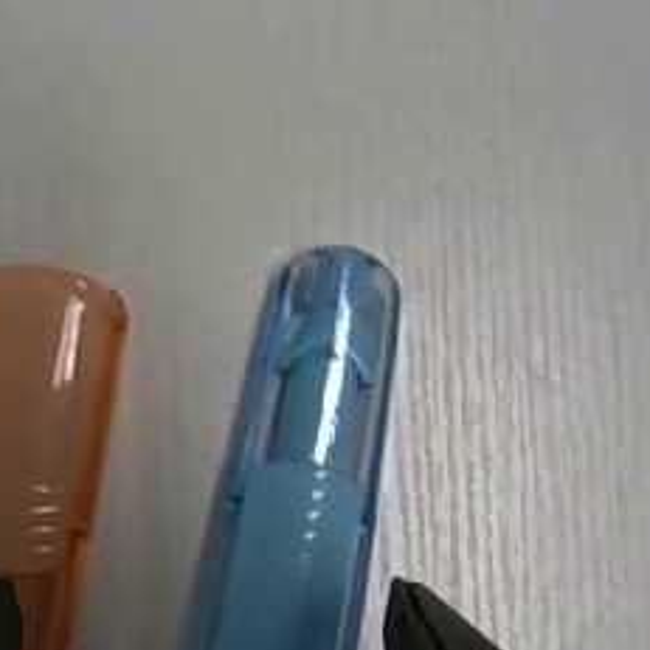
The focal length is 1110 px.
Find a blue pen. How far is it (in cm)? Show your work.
Location: (279, 603)
Edges: (220, 494), (373, 517)
Size in the image = sqrt((373 - 220)**2 + (517 - 494)**2) = 155 px
Real size ~ 2.5 cm
Distance = focal length * real size / size in the image = 1110 * 2.5 / 155 = 17.9 cm
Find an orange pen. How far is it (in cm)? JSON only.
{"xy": [40, 330], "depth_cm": 17.6}
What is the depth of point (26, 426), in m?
0.17
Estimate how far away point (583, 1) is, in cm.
19.2
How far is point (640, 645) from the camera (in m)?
0.19
